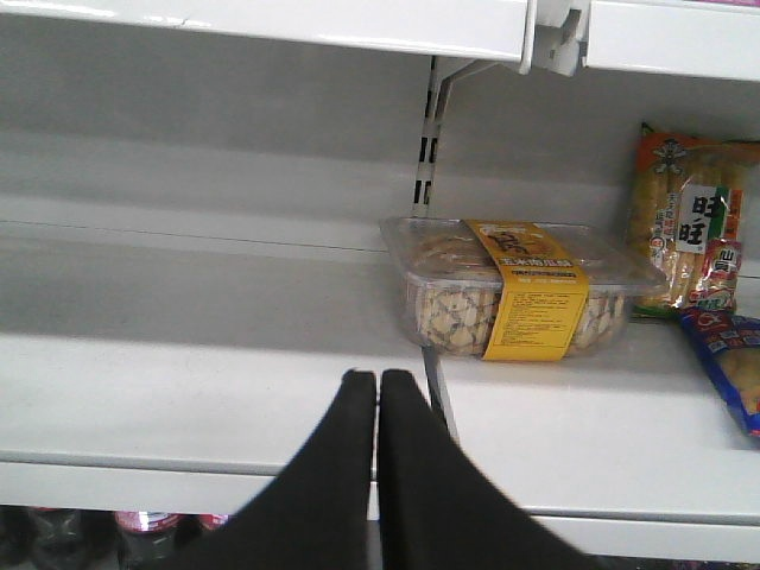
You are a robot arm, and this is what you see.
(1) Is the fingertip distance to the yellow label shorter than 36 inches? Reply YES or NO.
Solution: YES
